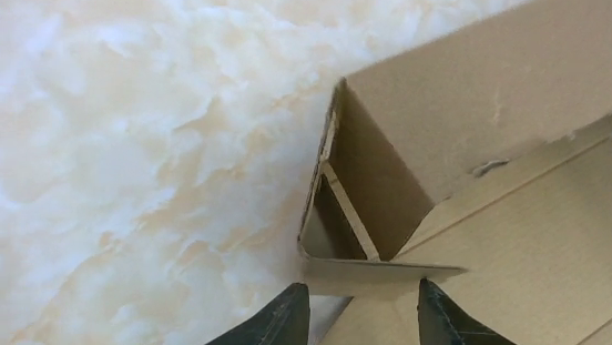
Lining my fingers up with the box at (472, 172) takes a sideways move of 3 centimeters right.
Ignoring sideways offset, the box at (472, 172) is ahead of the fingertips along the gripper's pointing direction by 1 centimeter.
